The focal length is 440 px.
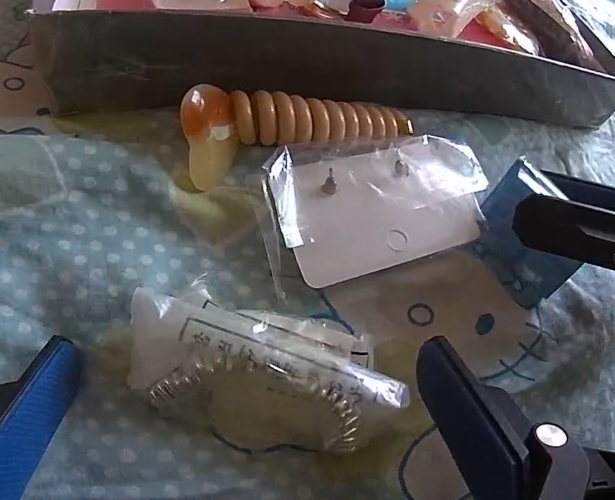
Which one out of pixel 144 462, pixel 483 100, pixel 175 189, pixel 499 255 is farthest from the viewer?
pixel 483 100

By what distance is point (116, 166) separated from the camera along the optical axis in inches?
4.53

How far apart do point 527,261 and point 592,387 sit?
64 mm

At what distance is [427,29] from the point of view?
18.9 cm

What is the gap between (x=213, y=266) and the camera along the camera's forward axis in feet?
0.382

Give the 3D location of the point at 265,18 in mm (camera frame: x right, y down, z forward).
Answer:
(-11, -67, 113)

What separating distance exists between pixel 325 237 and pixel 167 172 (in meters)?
0.050

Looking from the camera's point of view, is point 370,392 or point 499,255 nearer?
point 370,392

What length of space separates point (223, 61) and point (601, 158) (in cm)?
22.6

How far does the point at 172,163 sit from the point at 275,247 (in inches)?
1.56

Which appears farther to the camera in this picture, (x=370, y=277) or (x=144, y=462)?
(x=370, y=277)

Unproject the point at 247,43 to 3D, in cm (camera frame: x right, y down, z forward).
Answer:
(-1.7, -6.2, 12.0)

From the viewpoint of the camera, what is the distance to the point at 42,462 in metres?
0.082

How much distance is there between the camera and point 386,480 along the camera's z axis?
10.7 centimetres

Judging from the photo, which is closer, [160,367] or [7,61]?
[160,367]

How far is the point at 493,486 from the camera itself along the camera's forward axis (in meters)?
0.068

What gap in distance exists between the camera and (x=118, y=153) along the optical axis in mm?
115

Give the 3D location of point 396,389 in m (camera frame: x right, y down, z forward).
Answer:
(0.023, 0.035, 0.106)

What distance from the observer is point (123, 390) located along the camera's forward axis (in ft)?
0.317

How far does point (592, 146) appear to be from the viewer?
0.721 ft

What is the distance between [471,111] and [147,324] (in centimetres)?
16.0

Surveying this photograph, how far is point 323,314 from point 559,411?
9.8cm

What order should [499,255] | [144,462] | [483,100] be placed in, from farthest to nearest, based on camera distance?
[483,100] → [499,255] → [144,462]
